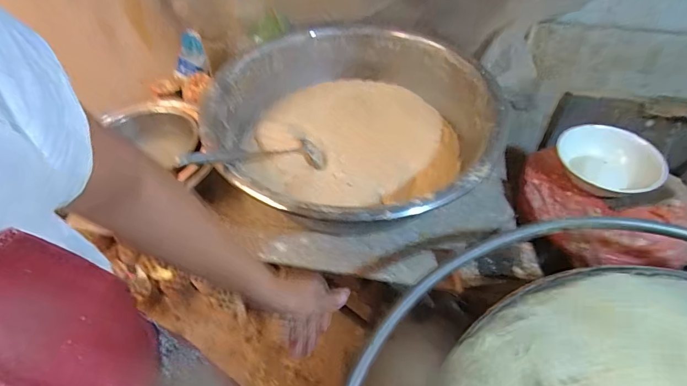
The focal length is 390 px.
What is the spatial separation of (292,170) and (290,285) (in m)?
0.385

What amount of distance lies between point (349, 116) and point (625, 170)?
59.4 cm

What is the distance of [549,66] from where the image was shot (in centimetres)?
92.5

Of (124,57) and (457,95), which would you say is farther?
(124,57)

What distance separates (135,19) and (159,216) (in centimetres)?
91.1

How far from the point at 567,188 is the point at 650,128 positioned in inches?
15.16

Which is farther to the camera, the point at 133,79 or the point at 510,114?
the point at 133,79

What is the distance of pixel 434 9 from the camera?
0.991 m

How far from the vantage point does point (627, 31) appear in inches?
34.08

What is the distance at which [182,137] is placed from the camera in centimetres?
95.9

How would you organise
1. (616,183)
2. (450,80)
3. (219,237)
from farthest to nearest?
1. (450,80)
2. (616,183)
3. (219,237)

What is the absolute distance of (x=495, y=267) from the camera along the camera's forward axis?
697mm

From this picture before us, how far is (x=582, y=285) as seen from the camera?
0.494m

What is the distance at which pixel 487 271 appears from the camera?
0.695 metres

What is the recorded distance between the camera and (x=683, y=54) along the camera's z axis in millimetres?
875

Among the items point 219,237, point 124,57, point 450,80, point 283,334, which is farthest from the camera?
point 283,334

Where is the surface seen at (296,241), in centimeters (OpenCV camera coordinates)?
(-9.3, 9.6, 78.5)

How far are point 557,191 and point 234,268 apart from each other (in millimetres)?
660

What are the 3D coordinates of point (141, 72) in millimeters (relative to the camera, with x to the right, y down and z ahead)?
(-599, -357, 1168)

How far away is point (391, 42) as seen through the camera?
0.969 m

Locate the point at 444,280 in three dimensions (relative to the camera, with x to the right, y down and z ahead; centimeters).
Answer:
(18.0, 15.6, 70.1)

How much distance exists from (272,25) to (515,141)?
718mm

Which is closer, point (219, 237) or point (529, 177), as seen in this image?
point (219, 237)
